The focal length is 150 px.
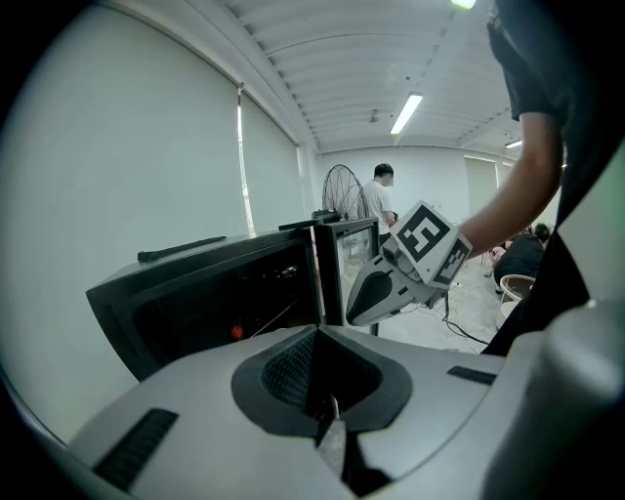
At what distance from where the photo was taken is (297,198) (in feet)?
8.870

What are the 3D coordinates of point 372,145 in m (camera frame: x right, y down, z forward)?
(1.534, -2.805, 3.289)

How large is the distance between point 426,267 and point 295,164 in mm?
3180

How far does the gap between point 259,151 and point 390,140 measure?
3548 mm

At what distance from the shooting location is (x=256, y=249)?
23.2 cm

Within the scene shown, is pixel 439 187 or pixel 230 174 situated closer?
pixel 230 174

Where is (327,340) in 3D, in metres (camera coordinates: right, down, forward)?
(0.009, 0.061, 0.091)

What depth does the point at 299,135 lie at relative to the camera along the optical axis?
2.630m

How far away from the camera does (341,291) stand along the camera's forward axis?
36.5 cm

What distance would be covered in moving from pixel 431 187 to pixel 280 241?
15.189ft

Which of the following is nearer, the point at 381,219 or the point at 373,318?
the point at 373,318

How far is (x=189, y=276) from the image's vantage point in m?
0.145

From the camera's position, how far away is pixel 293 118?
2132 millimetres

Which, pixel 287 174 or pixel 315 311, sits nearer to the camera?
pixel 315 311

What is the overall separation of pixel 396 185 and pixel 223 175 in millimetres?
3921

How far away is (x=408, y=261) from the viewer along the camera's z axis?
0.554 ft

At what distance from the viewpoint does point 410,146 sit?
3.110m

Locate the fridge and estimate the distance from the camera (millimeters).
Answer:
(215, 292), 395 millimeters
